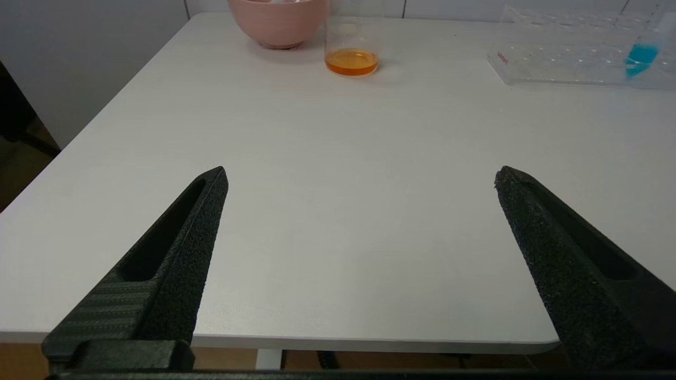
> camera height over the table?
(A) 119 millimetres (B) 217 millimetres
(B) 217 millimetres
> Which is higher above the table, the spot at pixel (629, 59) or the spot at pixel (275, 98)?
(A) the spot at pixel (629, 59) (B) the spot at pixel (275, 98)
(A) the spot at pixel (629, 59)
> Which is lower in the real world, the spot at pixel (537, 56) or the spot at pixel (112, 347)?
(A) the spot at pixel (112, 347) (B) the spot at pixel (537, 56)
(B) the spot at pixel (537, 56)
